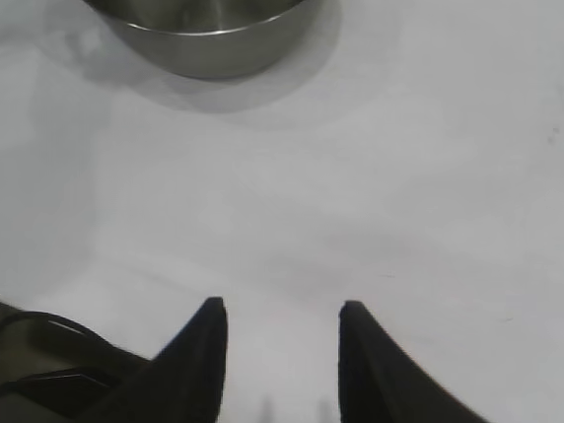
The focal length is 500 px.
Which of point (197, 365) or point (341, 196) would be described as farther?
point (341, 196)

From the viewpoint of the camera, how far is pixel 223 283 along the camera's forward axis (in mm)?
288

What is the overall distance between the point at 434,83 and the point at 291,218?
144 mm

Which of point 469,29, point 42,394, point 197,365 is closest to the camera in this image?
point 197,365

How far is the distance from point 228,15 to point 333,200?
0.562 feet

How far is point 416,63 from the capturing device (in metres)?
0.358

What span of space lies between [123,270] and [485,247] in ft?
0.689

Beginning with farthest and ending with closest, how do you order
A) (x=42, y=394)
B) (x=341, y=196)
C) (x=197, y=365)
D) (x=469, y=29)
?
(x=469, y=29) > (x=341, y=196) > (x=42, y=394) > (x=197, y=365)

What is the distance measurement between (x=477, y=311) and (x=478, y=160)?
3.89 inches

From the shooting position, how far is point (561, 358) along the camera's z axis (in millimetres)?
268

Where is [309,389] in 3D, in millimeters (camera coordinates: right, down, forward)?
(14, 92, 263)

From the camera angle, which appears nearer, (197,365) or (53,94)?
(197,365)

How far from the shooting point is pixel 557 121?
334 mm

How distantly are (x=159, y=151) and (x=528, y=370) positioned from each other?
249mm

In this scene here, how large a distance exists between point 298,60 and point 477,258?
183 millimetres

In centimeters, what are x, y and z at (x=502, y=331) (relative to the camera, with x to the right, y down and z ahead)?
(11.9, 6.5, 27.4)

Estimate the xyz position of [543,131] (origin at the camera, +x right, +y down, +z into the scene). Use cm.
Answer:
(17.1, -5.2, 33.1)

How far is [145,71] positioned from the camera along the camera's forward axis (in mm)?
358

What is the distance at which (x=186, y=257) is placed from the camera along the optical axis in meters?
0.296

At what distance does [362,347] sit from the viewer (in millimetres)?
97

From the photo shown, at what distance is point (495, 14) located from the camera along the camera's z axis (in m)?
0.378

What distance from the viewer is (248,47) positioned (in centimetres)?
30.3

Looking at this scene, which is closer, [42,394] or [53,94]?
[42,394]
